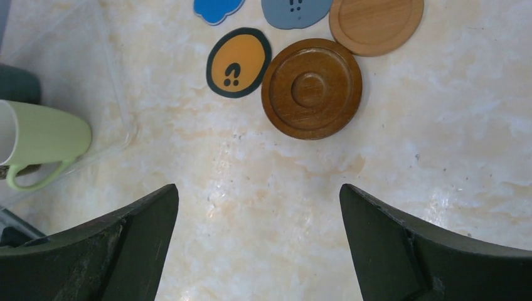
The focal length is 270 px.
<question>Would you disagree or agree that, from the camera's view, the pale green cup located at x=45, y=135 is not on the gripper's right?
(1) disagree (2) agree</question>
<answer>2</answer>
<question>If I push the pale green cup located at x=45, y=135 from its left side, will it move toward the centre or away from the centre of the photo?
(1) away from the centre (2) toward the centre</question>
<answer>2</answer>
